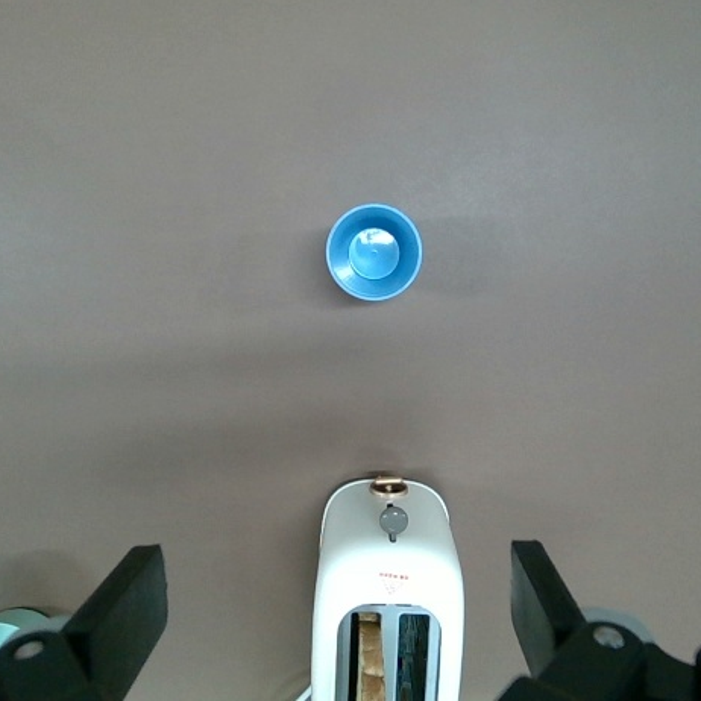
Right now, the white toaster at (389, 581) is 36.2 cm from the gripper tips.
